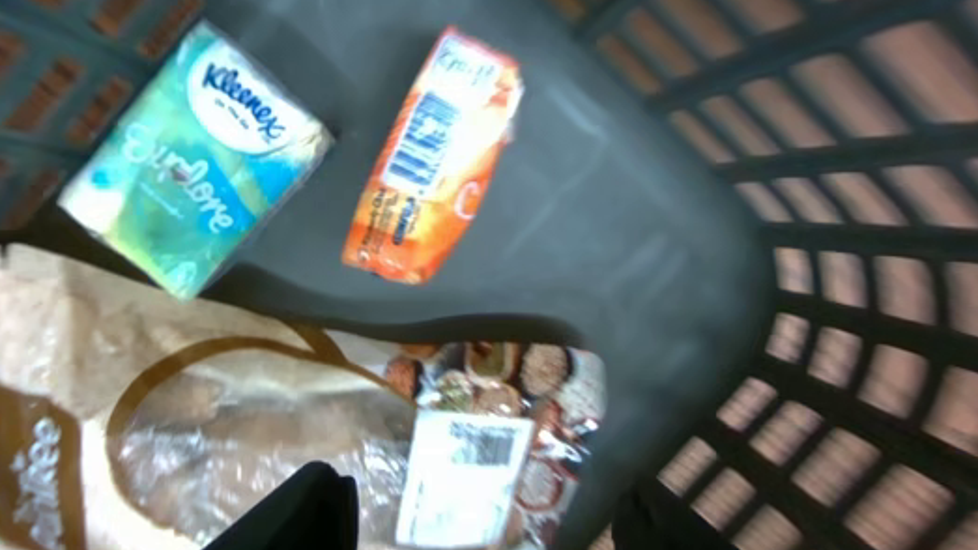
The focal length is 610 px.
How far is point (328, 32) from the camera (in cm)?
21.5
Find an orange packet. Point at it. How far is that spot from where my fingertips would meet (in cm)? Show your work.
Where the fingertips would meet: pixel (473, 499), depth: about 9.5 cm
Orange packet: pixel (449, 135), depth: about 17.3 cm
Ahead = object depth - fingertip depth = 17.3 - 9.5 = 7.8 cm
Right of the fingertips: about -0.8 cm
Down from the fingertips: about -7.6 cm
Straight-line distance = sqrt(ahead^2 + right^2 + down^2) = sqrt(7.8^2 + (-0.8)^2 + (-7.6)^2) = 10.9 cm
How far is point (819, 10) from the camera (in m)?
0.12
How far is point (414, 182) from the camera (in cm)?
17.5
